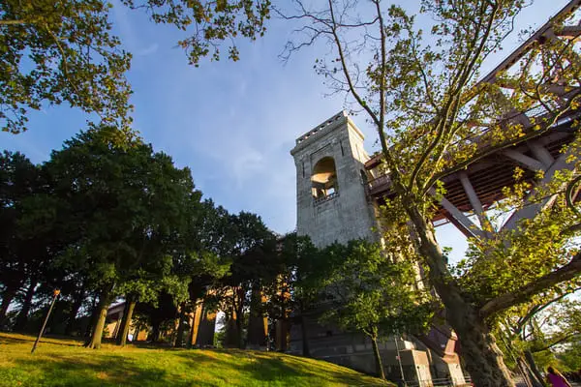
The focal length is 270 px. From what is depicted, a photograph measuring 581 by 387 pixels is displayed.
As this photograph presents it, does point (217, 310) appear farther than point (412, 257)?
Yes

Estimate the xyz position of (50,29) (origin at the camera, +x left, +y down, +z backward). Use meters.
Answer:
(7.39, -5.06, -8.47)

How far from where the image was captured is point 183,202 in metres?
17.5

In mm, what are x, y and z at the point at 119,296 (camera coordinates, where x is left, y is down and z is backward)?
(11511, 6946, -18500)

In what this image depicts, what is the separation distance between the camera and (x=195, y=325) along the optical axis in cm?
3753

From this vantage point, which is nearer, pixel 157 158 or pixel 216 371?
pixel 216 371

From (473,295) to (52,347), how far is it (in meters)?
19.2

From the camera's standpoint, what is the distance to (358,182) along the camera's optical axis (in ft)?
99.1

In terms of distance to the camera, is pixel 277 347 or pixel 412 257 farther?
pixel 277 347

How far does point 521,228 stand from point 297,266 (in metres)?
17.7

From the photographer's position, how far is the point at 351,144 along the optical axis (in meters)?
33.5

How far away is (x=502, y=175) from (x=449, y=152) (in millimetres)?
17137

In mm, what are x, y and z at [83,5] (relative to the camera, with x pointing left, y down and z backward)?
(6321, -5758, -8398)

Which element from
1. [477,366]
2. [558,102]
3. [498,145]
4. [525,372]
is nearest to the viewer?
[477,366]

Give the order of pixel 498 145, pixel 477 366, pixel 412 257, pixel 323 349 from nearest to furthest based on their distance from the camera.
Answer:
pixel 477 366 → pixel 498 145 → pixel 412 257 → pixel 323 349

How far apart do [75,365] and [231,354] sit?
8812mm

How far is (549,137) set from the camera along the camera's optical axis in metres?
19.2

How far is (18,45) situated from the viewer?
28.9ft

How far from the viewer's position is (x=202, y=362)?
14.4 meters

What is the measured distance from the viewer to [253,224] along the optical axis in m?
28.5

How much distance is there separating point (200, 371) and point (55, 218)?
11.5 metres

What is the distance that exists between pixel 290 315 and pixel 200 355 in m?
14.5

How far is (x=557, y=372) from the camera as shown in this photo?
30.3 feet
